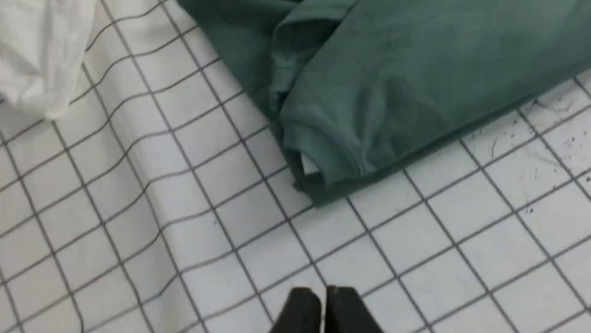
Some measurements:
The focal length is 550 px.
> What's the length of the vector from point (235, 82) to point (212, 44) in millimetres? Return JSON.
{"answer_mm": 43}
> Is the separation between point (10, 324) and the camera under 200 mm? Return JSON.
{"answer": false}
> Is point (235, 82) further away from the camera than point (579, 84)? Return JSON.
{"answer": true}
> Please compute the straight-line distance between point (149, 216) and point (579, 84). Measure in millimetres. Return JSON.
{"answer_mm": 340}
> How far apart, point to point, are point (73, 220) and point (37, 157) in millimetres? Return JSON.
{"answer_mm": 71}
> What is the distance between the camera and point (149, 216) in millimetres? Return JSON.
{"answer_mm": 434}
